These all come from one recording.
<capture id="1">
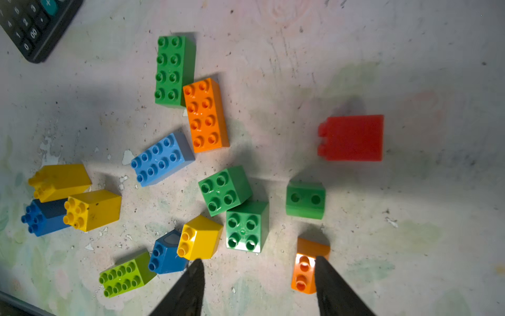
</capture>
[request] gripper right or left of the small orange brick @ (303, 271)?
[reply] left
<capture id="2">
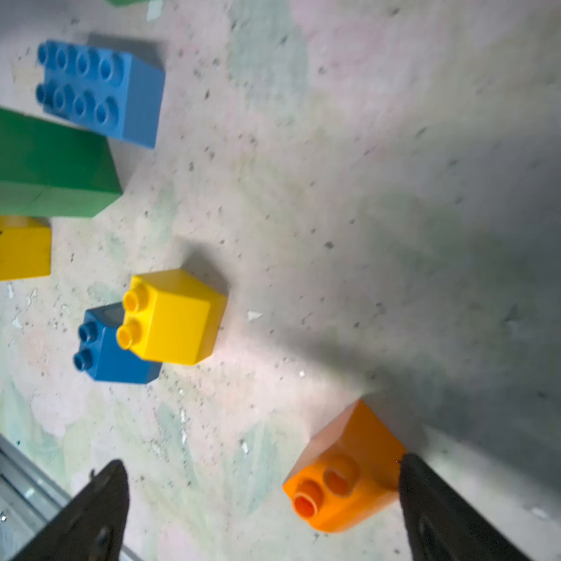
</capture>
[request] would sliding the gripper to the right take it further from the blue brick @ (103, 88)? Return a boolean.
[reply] true
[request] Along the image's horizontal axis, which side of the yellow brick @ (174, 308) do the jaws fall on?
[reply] right
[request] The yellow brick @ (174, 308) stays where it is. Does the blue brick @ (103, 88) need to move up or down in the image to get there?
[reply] down
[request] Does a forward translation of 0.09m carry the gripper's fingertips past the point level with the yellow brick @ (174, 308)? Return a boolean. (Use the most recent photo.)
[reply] true
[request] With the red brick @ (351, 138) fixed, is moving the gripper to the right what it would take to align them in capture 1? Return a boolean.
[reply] true
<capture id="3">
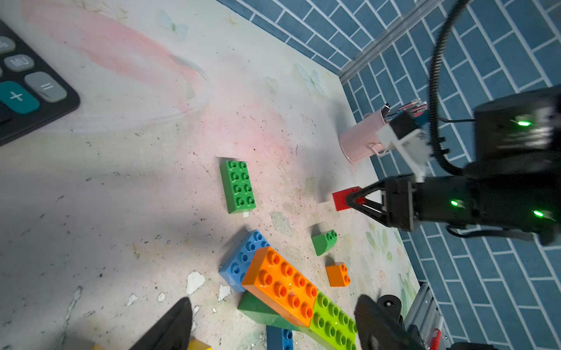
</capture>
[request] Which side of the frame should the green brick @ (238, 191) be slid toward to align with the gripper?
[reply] right
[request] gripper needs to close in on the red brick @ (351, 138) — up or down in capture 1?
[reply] up
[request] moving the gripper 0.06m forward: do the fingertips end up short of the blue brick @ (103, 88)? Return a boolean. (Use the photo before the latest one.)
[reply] true
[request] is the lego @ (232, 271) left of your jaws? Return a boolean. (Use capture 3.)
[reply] true
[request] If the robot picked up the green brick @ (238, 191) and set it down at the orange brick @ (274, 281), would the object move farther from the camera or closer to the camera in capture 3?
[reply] closer
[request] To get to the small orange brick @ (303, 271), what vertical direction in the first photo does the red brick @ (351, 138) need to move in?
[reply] down
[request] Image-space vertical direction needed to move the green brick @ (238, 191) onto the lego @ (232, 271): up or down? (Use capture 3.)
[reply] down
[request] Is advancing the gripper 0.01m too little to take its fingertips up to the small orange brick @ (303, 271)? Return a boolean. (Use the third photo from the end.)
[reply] true
